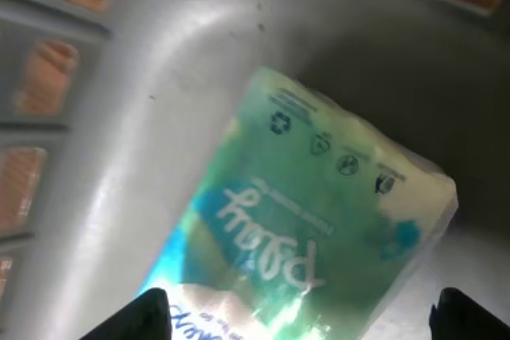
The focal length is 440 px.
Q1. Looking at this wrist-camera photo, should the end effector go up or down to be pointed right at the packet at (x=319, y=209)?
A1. up

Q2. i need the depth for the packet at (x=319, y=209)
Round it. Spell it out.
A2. nine centimetres

